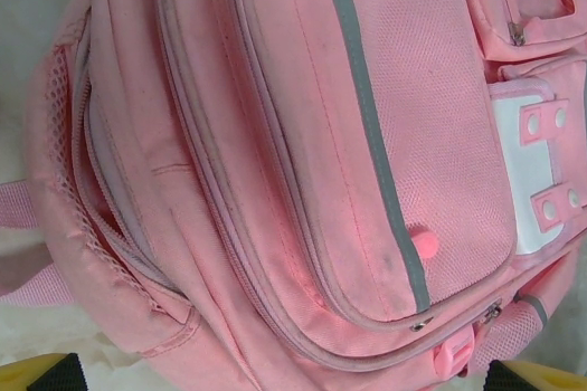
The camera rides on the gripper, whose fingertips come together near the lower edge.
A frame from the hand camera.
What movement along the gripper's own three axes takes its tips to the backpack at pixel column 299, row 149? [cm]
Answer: 0.6 centimetres to the right, 1.9 centimetres up and 10.5 centimetres forward
